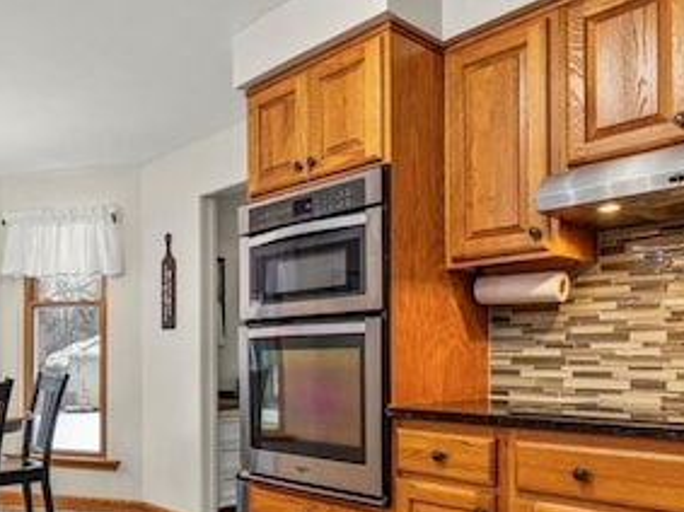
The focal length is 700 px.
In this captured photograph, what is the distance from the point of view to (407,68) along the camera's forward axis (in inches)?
106

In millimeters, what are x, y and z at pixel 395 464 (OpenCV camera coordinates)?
(173, 716, 2362)

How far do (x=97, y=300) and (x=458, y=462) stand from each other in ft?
11.5

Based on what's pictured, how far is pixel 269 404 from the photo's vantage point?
2835mm

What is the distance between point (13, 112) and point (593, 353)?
10.7ft

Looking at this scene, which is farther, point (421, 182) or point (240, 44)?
point (240, 44)

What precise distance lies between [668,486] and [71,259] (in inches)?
163

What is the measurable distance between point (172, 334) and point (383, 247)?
97.0 inches

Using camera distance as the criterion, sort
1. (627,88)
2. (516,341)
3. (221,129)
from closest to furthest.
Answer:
(627,88) < (516,341) < (221,129)

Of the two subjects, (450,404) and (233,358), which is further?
(233,358)

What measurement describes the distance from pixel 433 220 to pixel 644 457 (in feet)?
3.80

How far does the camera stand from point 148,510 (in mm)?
4507

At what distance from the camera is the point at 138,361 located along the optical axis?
4782mm

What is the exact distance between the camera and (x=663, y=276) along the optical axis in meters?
2.51

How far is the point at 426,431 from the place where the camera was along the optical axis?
7.52 ft

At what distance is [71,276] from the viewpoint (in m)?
4.97

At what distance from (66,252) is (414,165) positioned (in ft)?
10.3

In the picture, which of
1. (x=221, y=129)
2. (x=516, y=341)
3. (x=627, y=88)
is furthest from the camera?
(x=221, y=129)

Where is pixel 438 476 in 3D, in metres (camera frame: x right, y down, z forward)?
(0.30, 0.71, 2.24)

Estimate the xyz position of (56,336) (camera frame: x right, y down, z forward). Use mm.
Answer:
(-2156, 603, 4987)

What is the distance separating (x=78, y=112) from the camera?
3.99 meters

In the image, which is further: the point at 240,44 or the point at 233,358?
the point at 233,358

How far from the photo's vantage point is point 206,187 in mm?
4453
